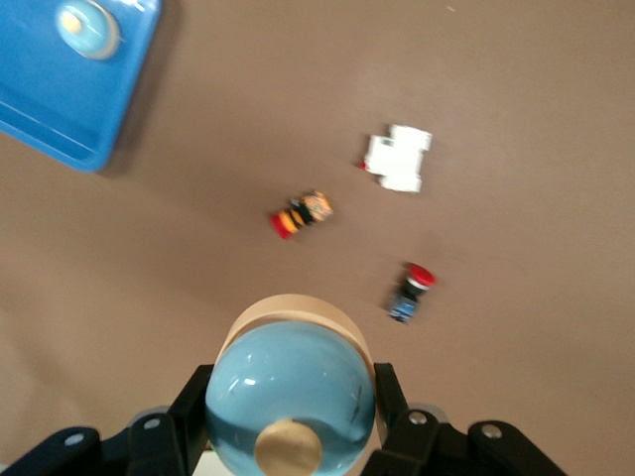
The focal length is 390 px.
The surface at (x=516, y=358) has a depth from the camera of 0.577 meters.
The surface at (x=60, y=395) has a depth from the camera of 0.669 meters.
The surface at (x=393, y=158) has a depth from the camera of 0.471 meters.
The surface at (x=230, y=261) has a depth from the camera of 0.566 meters.
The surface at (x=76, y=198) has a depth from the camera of 0.556 meters.
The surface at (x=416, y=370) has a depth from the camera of 0.596 meters.
